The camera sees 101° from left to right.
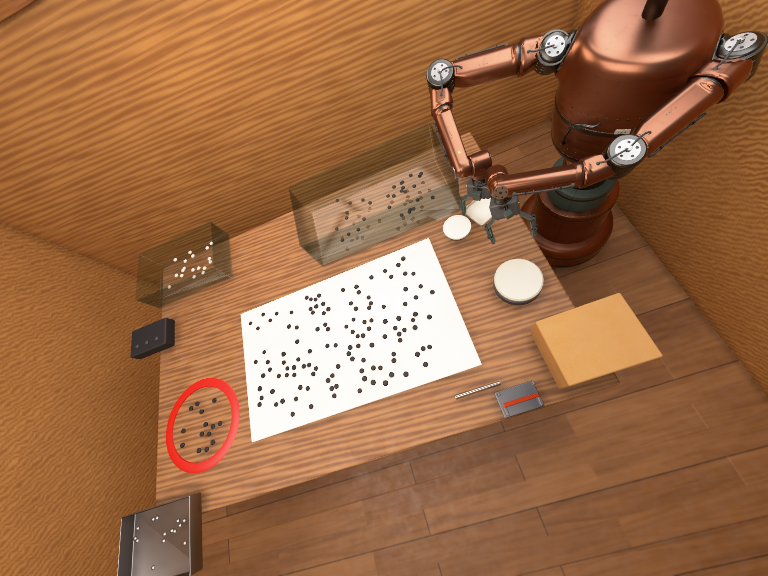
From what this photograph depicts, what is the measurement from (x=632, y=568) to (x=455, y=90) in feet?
8.663

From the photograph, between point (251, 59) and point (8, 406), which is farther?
point (8, 406)

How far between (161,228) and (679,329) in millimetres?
3308

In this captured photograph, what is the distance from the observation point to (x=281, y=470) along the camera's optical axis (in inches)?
49.41

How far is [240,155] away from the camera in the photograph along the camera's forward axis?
6.384ft

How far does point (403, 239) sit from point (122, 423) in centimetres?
226.9

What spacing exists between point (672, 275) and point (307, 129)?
2.291m

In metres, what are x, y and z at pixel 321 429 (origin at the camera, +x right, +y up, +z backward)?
(-0.252, -0.570, -1.270)

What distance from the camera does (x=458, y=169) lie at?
1148mm

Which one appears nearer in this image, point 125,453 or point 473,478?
point 473,478

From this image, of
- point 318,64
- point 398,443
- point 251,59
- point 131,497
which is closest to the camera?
point 398,443

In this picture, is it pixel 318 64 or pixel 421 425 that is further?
pixel 318 64

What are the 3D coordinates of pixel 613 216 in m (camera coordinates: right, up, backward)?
(1.460, 0.455, -2.007)

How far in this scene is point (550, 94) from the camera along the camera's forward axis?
2.188 meters

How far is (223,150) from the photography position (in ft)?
6.192

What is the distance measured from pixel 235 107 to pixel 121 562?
2119mm

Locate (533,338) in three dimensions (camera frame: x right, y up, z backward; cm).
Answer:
(55.4, -18.7, -116.9)

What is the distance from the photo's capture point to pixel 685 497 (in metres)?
1.458

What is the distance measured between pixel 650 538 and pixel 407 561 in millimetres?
1154

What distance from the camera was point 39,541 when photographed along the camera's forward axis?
1566mm

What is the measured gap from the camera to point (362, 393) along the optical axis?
4.159ft

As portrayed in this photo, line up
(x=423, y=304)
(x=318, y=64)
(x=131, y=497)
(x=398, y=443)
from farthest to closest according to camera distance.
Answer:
(x=131, y=497) > (x=318, y=64) > (x=423, y=304) > (x=398, y=443)

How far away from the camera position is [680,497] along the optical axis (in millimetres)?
1463
